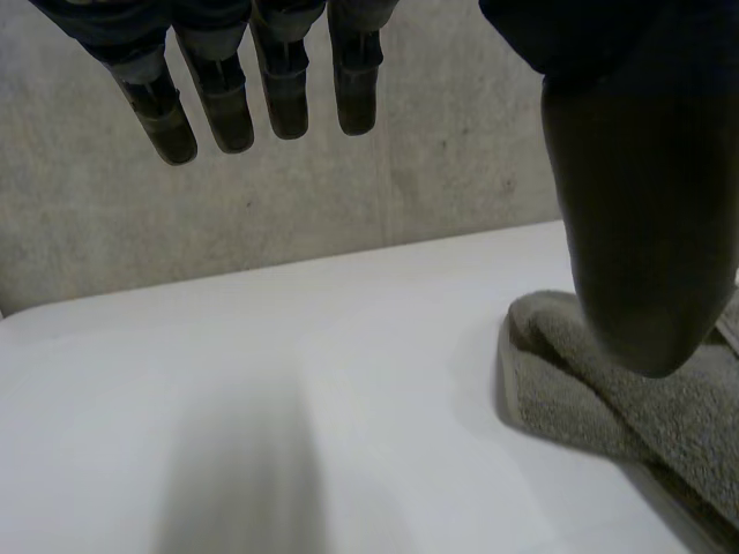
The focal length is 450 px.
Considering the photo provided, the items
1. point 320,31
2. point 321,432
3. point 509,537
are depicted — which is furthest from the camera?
point 320,31

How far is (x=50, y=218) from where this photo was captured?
610 millimetres

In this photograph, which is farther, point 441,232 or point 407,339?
point 441,232

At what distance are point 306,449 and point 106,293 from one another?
0.491 m

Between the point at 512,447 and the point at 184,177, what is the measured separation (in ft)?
1.808

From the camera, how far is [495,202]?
76.4 cm

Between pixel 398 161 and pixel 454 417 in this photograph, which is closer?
pixel 454 417

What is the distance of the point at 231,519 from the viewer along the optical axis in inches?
10.59

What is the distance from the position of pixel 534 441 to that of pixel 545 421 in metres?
0.018

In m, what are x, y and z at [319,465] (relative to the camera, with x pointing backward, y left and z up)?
(-0.303, 0.034, -0.124)

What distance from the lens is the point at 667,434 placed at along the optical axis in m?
0.249

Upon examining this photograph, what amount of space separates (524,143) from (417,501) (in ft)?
2.078

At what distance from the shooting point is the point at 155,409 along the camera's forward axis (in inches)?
15.07

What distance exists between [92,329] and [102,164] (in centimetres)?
22.5

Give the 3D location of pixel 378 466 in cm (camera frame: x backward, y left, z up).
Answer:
(-29.7, -0.5, -12.2)

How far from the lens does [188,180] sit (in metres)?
0.637

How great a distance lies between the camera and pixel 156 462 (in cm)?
32.2

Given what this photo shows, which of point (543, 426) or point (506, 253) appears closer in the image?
point (543, 426)

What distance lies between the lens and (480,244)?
714 mm

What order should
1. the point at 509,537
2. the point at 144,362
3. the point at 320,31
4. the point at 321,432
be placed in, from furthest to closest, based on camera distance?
the point at 320,31 → the point at 144,362 → the point at 321,432 → the point at 509,537

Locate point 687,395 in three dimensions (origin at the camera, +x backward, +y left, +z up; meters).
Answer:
(-0.258, -0.182, -0.066)

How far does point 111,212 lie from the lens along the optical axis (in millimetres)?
626

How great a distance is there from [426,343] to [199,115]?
1.433ft
